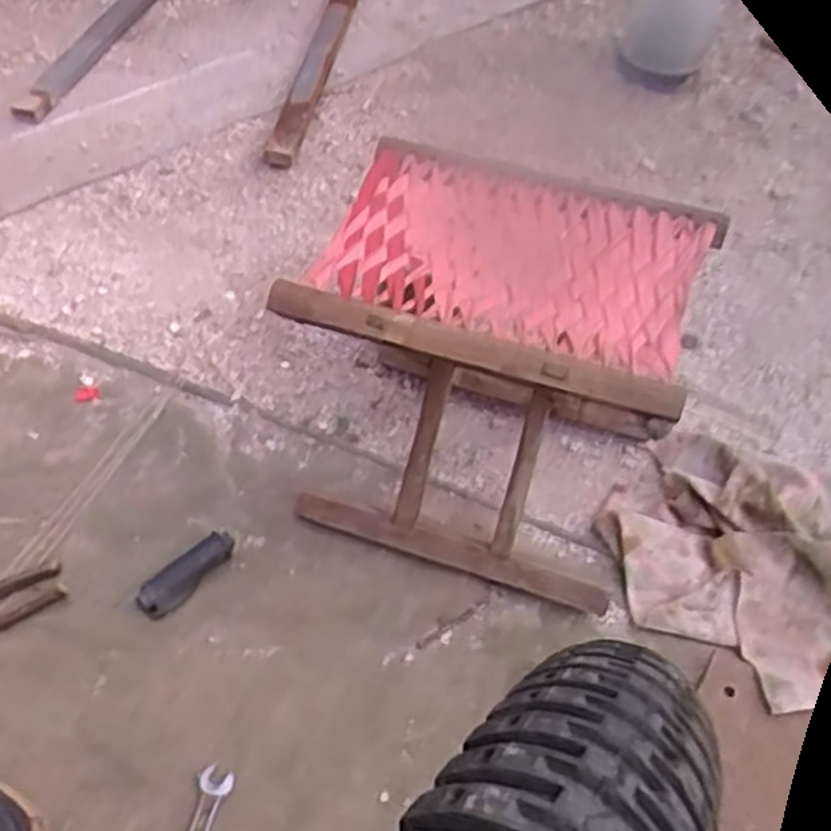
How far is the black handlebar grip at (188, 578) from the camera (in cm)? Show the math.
Edges: (141, 610), (233, 538)
True span ≈ 11.1 cm
Apparent span = √((233 - 141)² + (610 - 538)²) = 117 px
Focal length ≈ 890 px
Distance from the camera = focal length × true span / apparent span = 890 × 11.1 / 117 = 84.4 cm
